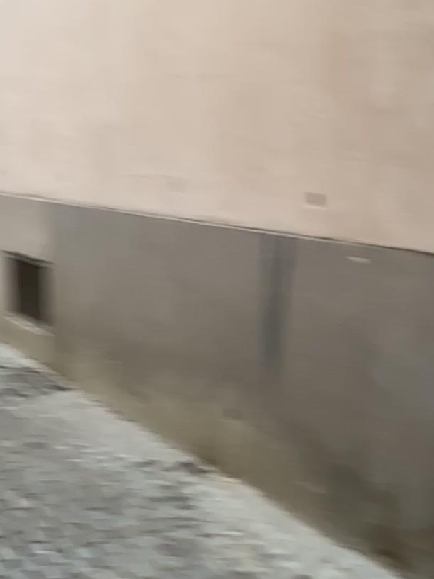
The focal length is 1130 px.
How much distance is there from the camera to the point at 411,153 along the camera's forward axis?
302 centimetres

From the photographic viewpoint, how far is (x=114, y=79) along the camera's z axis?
14.5 feet

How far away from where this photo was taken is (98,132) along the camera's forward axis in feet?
15.0

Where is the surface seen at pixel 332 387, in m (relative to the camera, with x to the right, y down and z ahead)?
(0.34, 0.29, 3.39)

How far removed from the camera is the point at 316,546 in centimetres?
339

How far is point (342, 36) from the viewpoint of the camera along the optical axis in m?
3.29

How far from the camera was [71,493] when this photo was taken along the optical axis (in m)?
3.87

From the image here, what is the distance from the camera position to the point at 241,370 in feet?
13.0

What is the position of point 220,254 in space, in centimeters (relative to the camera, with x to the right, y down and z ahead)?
(1, -12, 389)

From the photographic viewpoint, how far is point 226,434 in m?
4.04

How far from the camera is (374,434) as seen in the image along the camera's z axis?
3.23 meters
